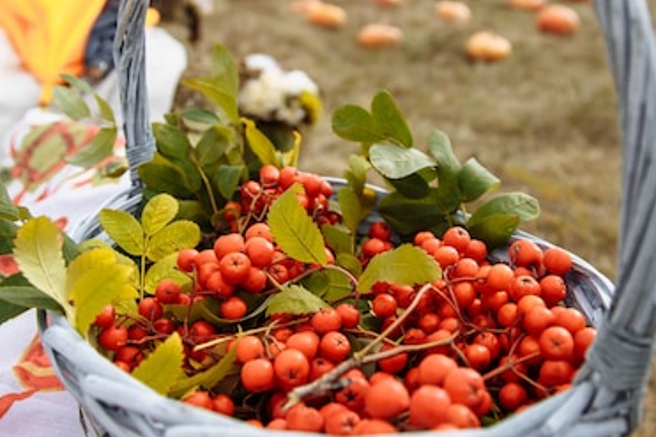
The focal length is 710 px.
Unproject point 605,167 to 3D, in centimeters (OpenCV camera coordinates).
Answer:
(100, -19, 253)

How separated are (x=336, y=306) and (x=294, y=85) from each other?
3.71 feet

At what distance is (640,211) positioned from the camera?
1.57 feet

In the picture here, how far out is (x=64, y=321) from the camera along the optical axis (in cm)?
62

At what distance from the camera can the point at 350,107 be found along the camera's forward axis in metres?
0.79

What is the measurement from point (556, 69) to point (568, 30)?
2.51 feet

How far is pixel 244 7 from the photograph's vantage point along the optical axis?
13.8 ft

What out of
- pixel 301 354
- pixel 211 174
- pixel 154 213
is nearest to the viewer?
pixel 301 354

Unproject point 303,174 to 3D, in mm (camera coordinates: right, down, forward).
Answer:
(-30, -55, 874)

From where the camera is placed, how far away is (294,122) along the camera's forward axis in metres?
1.74

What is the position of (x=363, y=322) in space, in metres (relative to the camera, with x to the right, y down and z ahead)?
(0.04, 0.11, 0.73)

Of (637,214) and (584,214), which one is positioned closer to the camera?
(637,214)

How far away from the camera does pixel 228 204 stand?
89 cm

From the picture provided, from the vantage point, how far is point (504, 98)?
3141 mm

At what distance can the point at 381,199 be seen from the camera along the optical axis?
0.91 m

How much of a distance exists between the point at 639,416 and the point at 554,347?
0.27 ft

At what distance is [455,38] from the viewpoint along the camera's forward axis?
3.81 metres

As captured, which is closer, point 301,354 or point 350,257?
point 301,354

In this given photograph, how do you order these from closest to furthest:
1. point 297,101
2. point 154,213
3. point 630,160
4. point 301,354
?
1. point 630,160
2. point 301,354
3. point 154,213
4. point 297,101

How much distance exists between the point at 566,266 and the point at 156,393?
1.37ft

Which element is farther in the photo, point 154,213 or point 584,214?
point 584,214

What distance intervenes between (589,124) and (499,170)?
2.09 ft

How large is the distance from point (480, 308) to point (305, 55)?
2967 millimetres
